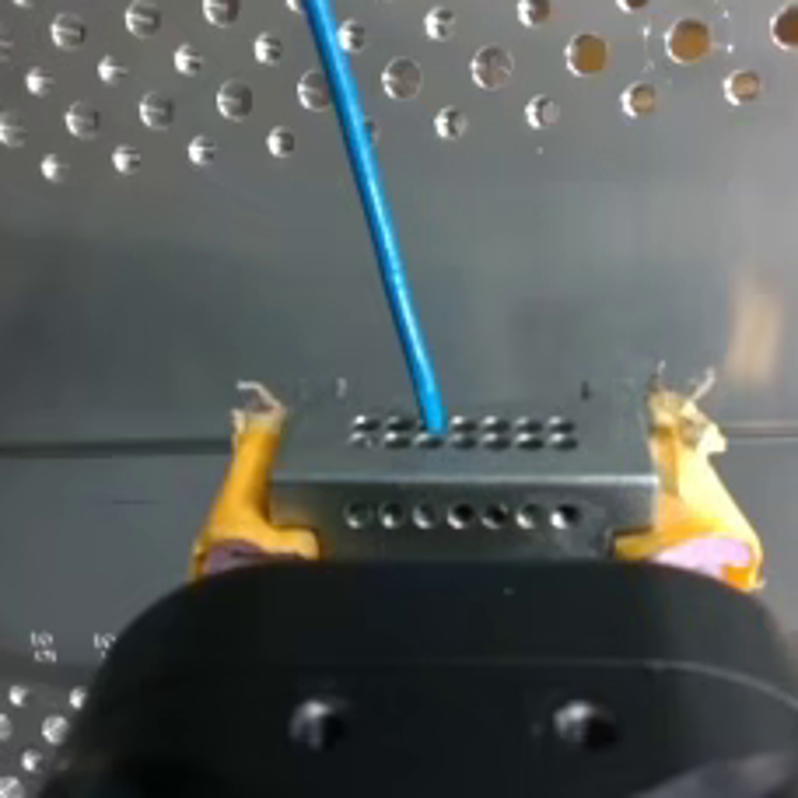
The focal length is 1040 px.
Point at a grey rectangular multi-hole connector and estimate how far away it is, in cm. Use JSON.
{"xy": [530, 484], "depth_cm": 11.6}
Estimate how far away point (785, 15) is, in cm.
20.3
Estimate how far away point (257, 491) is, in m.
0.124
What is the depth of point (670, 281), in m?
0.220
